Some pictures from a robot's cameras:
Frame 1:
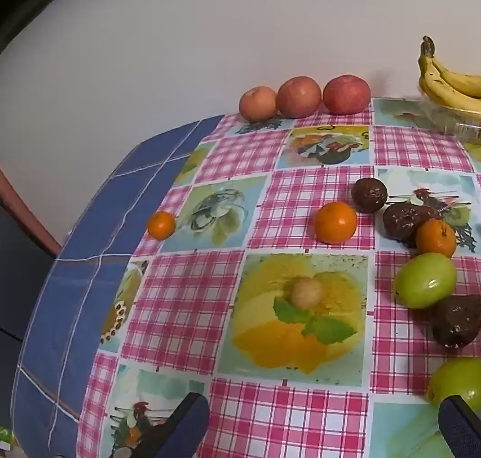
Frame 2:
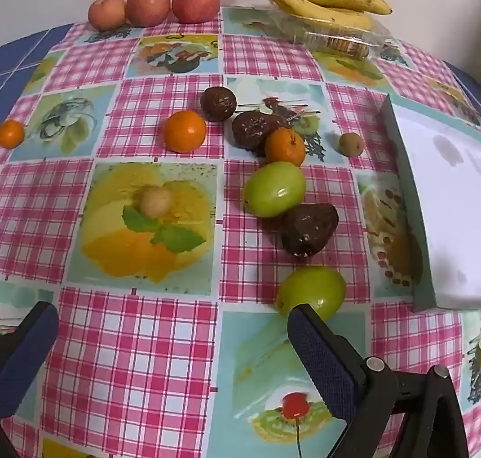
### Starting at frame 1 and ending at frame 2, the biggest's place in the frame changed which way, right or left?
left

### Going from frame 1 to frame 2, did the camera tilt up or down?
down

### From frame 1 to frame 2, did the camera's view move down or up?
down

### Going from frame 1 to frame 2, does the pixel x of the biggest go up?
no

